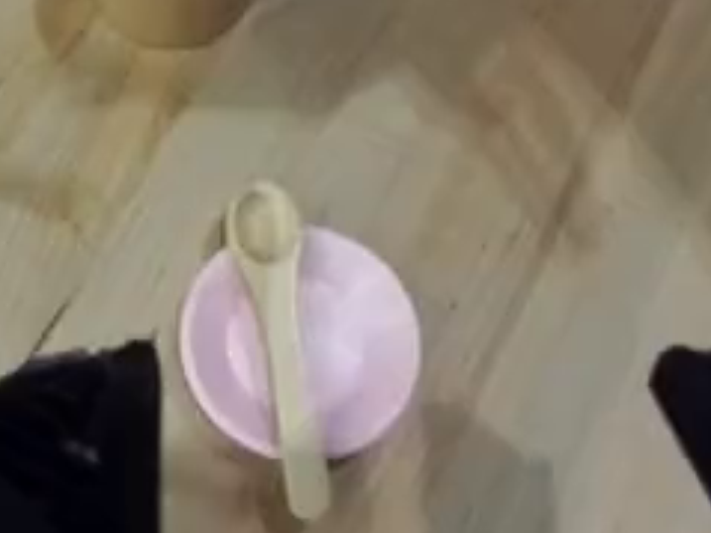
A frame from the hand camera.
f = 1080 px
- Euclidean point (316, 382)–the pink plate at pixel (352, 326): 0.023 meters.
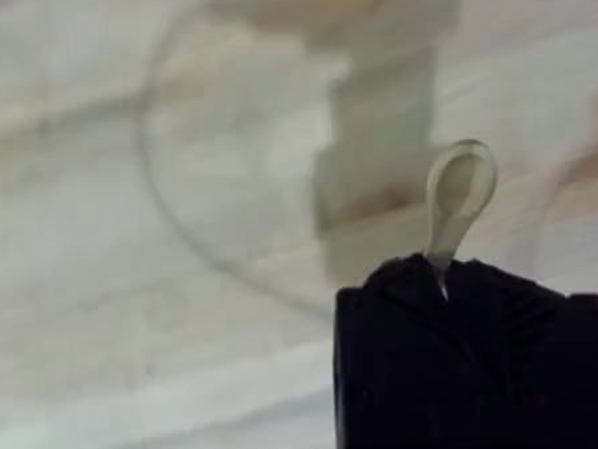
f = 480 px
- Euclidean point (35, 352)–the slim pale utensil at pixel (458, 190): 0.389 meters.
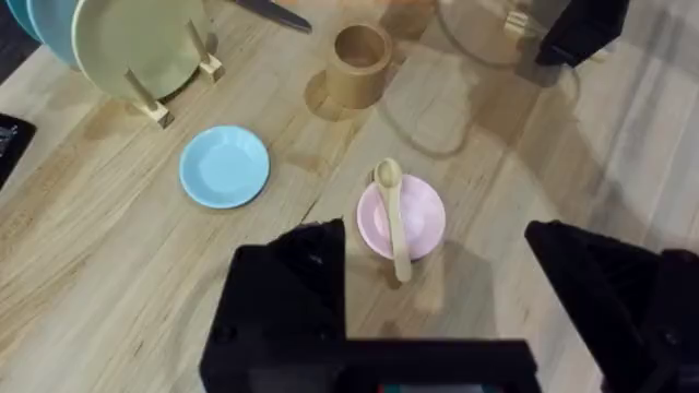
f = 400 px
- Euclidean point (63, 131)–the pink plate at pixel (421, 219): 0.338 meters.
